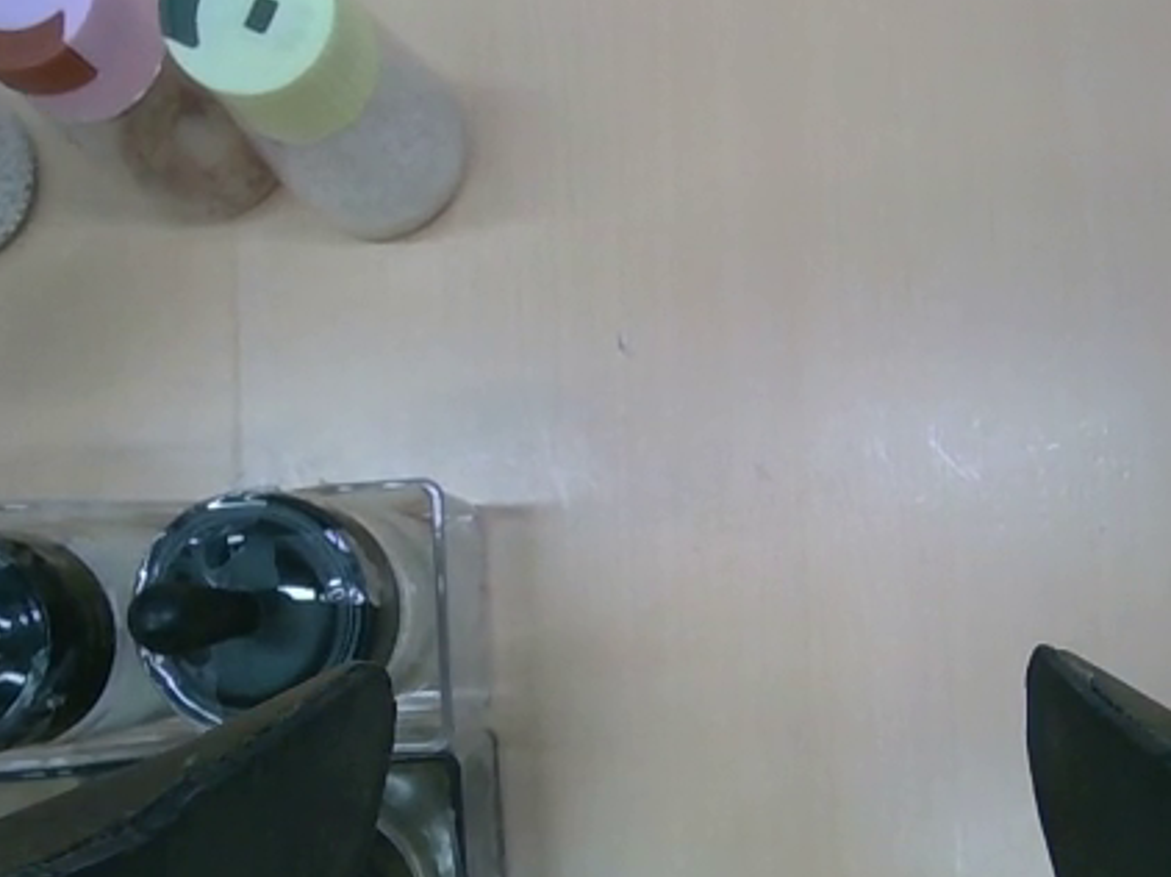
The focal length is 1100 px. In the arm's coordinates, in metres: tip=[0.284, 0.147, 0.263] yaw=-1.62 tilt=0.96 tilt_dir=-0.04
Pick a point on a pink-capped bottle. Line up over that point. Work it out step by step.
Pink-capped bottle: pixel (31, 4)
Spot straight below the gripper: (743, 652)
Error right in the image: about -0.182 m
Error up in the image: about 0.171 m
Image right, in the arm's axes = (cos(yaw), sin(yaw)) = (cos(-1.62), sin(-1.62)) = (-0.049, -0.999)
Image up, in the arm's axes = (-sin(yaw), cos(yaw)) = (0.999, -0.049)
Move = error right * image right + error up * image up = -0.182 * (-0.049, -0.999) + 0.171 * (0.999, -0.049) = (0.180, 0.173) m
Goal = tip + move = (0.284, 0.147) + (0.180, 0.173) = (0.464, 0.320) m
Distance to move = sqrt(0.180^2 + 0.173^2) = 0.250 m
Lined up before the move (within 0.02 m)? 0.250 >= 0.02, so no
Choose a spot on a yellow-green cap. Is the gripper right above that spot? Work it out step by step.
Yellow-green cap: pixel (259, 26)
Spot straight below the gripper: (743, 652)
Error right in the image: about -0.122 m
Error up in the image: about 0.165 m
Image right, in the arm's axes = (cos(yaw), sin(yaw)) = (cos(-1.62), sin(-1.62)) = (-0.049, -0.999)
Image up, in the arm's axes = (-sin(yaw), cos(yaw)) = (0.999, -0.049)
Move = error right * image right + error up * image up = -0.122 * (-0.049, -0.999) + 0.165 * (0.999, -0.049) = (0.171, 0.114) m
Goal = tip + move = (0.284, 0.147) + (0.171, 0.114) = (0.455, 0.261) m
Distance to move = sqrt(0.171^2 + 0.114^2) = 0.206 m
Lined up (within 0.02 m)? 0.206 >= 0.02, so no
